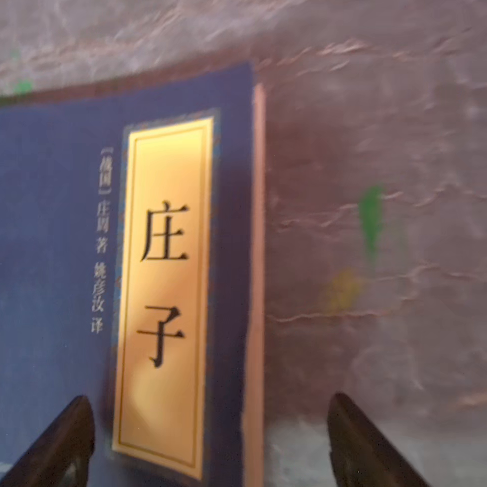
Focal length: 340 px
Along the gripper frame's vertical axis, how far is the dark blue book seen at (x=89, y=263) from where the gripper points? Round it. Reply in plain English.
Answer:
Around 0.03 m up, I think.
what's the side-to-side gap from the fingers to the dark blue book
Round it. Reply in plain English.
Answer:
For the dark blue book: 0.04 m to the left.
the depth at the dark blue book? Round it. Reply in plain English.
Answer:
0.11 m, roughly.
